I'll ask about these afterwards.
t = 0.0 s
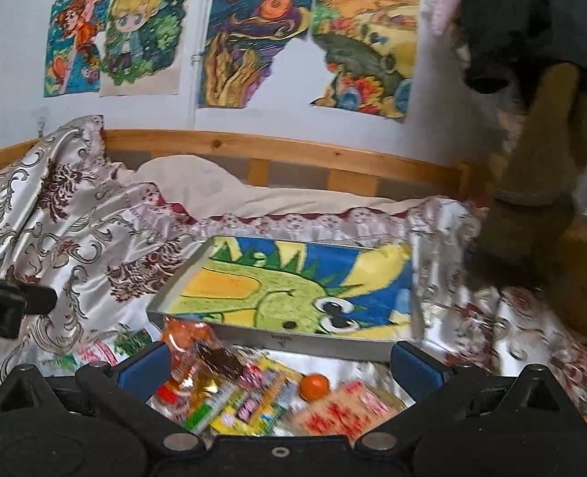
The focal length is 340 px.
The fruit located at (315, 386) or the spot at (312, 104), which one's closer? the fruit located at (315, 386)
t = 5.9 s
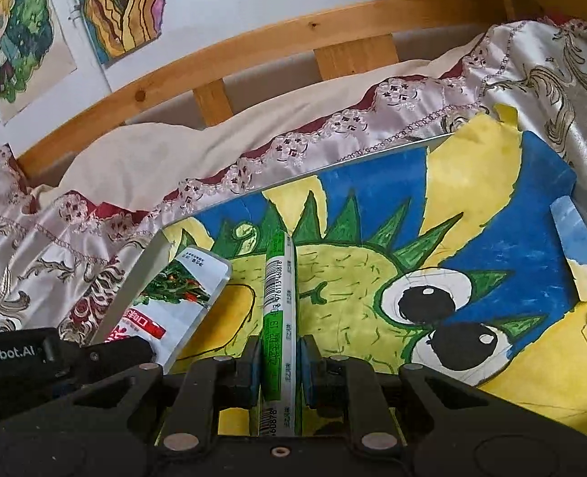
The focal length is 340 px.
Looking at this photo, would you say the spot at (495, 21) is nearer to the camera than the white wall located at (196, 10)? yes
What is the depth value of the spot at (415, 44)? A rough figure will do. 0.42 m
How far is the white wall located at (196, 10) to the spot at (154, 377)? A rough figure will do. 0.57 m
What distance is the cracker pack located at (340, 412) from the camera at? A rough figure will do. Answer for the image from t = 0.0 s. 0.30 m
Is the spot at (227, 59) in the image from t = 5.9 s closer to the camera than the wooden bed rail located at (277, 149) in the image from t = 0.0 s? yes
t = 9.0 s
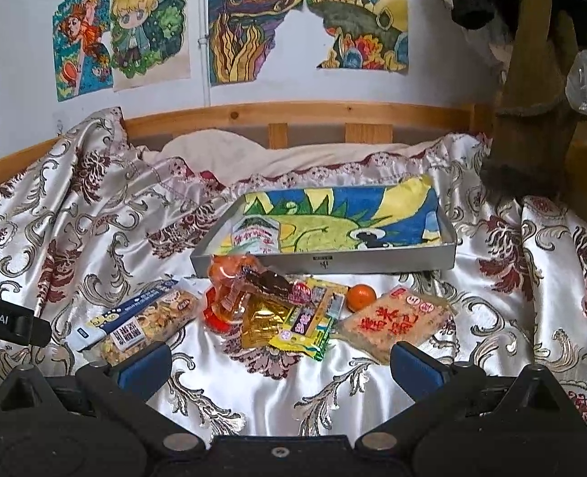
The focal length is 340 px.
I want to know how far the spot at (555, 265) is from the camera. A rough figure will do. 0.29 m
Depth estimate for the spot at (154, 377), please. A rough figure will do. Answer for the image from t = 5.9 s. 0.08 m
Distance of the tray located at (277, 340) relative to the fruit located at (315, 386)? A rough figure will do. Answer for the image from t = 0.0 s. 0.07 m
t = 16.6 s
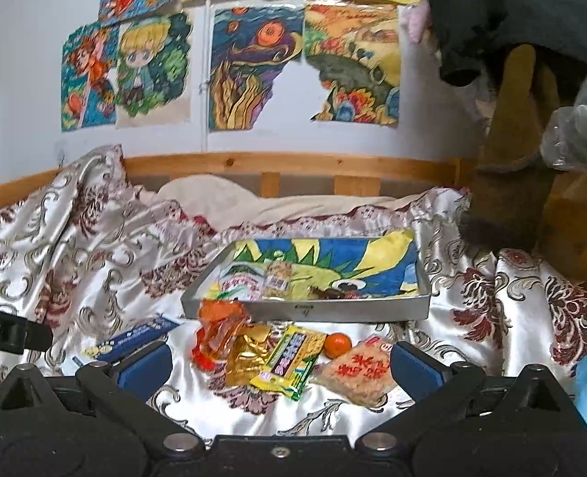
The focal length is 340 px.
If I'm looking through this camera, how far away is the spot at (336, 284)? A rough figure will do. 0.55 m
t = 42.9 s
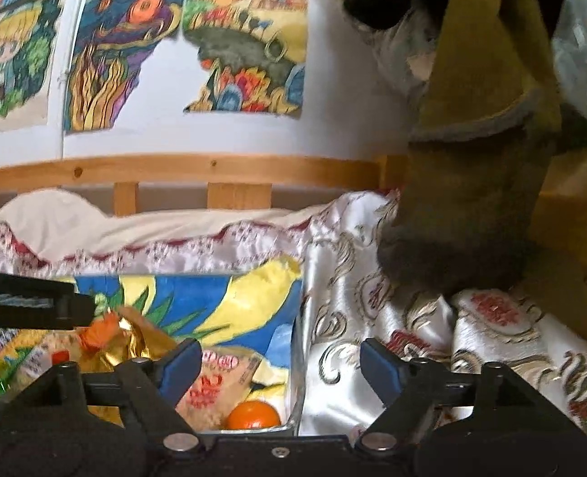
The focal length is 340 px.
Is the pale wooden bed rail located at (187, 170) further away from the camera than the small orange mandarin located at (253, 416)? yes
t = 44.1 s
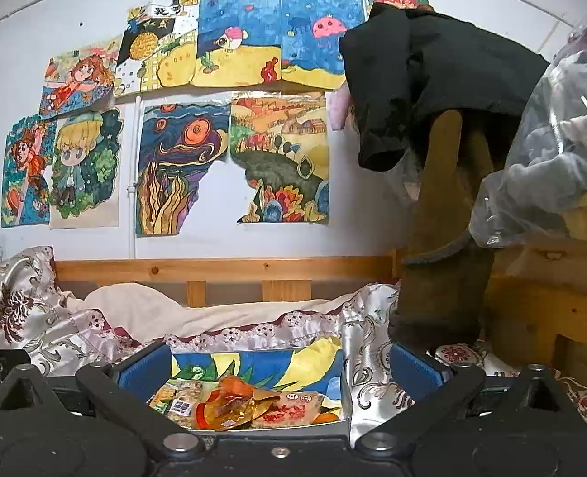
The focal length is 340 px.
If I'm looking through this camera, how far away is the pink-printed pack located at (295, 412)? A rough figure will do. 0.37 m
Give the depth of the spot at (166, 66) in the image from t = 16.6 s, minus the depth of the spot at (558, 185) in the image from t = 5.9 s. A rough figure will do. 0.69 m
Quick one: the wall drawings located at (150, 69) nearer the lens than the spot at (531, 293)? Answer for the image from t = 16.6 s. no
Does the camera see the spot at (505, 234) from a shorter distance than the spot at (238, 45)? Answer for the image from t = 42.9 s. yes
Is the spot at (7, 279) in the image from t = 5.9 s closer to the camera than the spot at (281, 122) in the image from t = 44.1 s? yes
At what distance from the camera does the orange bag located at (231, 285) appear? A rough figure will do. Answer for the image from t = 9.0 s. 0.37 m
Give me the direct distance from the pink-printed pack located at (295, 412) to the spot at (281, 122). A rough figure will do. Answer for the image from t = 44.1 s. 0.73 m
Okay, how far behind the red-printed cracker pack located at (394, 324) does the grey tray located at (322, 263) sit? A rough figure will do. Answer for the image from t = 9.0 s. 0.10 m
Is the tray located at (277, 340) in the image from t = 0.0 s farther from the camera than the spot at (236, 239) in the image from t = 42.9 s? no
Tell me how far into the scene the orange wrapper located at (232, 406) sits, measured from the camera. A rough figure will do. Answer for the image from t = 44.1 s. 0.38 m
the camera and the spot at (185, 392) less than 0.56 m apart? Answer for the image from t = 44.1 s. yes
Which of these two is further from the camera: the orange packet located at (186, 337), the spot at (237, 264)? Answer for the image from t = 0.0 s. the spot at (237, 264)
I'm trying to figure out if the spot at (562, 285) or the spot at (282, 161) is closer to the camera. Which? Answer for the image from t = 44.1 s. the spot at (562, 285)
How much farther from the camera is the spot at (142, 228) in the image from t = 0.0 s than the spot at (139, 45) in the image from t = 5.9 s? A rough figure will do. 0.17 m
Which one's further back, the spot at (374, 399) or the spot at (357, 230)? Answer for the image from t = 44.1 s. the spot at (357, 230)
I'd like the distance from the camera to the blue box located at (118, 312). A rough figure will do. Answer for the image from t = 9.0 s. 0.35 m
